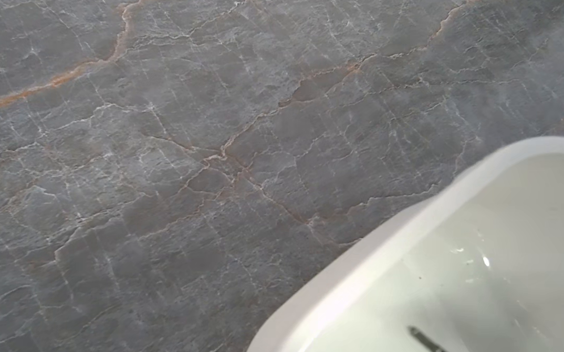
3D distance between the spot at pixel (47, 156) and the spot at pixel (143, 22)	11.0 centimeters
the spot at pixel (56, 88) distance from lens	20.3 centimeters
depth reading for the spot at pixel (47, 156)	18.4 centimeters
